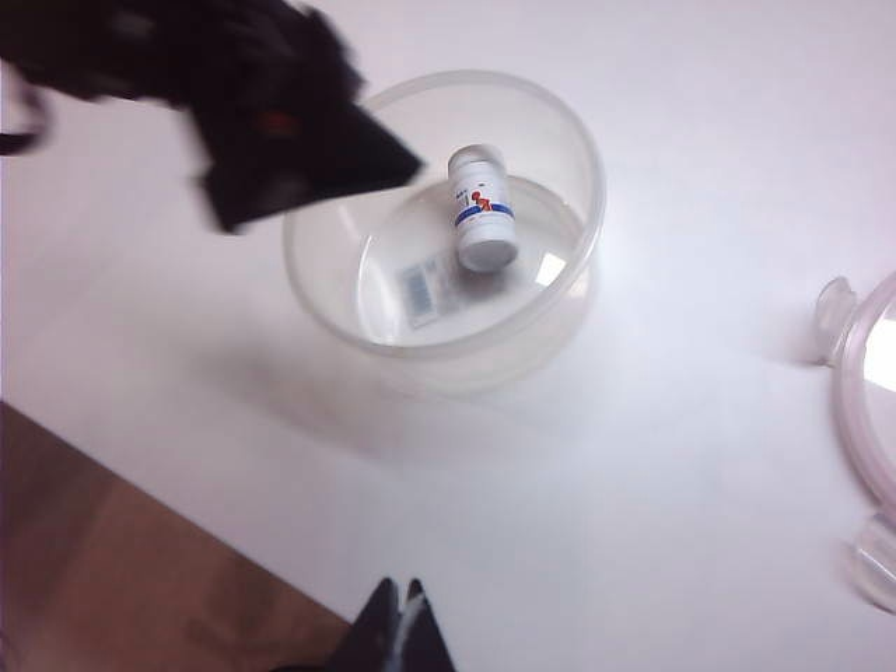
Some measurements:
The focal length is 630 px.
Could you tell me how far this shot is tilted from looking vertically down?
28°
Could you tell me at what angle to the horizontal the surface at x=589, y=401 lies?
0°
